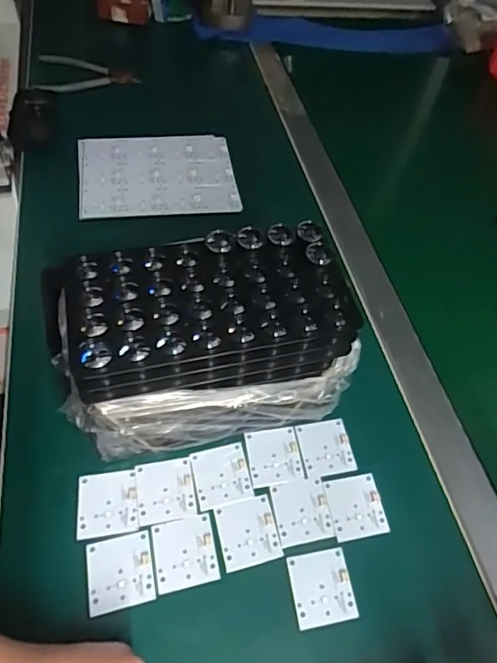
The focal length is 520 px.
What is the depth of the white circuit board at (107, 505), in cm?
40.2
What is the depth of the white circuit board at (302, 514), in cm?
41.6
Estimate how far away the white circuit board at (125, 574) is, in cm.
37.4
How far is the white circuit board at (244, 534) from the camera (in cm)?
40.1
